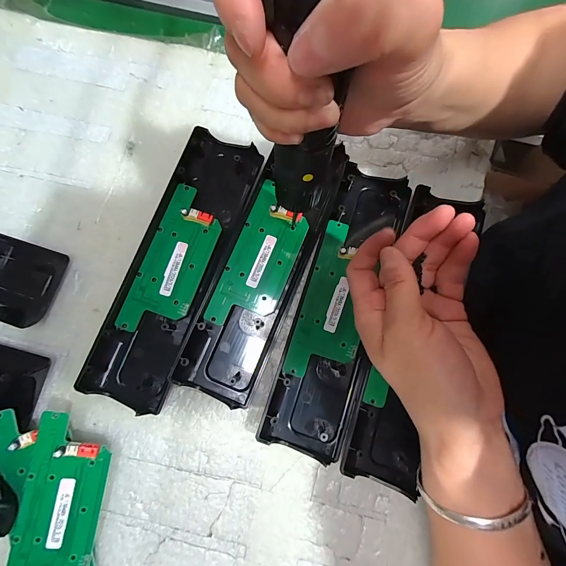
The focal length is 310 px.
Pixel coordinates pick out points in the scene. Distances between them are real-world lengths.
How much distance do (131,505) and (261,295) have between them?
0.650 ft

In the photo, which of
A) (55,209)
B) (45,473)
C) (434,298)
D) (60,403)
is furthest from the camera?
(55,209)

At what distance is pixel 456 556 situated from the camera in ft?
0.594

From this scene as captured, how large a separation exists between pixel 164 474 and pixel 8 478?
11.2 centimetres

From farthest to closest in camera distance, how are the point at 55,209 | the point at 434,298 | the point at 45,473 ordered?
1. the point at 55,209
2. the point at 45,473
3. the point at 434,298

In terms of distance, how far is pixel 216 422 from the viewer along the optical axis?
0.257 meters

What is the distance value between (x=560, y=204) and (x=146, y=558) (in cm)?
41.7

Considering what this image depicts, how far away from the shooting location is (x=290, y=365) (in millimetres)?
254

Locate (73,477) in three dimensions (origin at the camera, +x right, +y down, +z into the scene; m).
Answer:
(-0.160, 0.149, 0.235)

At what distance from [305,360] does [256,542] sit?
0.146 meters

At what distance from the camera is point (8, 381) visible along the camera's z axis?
251 millimetres

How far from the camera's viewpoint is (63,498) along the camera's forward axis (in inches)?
9.09

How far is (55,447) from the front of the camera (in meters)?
0.229

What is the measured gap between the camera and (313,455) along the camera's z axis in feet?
0.791

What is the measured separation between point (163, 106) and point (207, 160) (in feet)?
0.262

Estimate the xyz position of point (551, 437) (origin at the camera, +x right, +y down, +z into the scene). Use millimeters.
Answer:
(128, 74, 147)

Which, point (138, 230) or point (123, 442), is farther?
point (138, 230)

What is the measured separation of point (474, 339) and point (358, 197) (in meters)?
0.161

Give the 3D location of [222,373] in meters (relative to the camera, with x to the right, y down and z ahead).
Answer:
(-0.052, 0.077, 0.261)

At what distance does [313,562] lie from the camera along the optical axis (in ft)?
0.789

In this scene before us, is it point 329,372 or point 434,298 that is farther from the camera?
point 329,372

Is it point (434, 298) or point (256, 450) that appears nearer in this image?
point (434, 298)

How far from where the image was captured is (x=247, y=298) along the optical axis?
26.6 centimetres
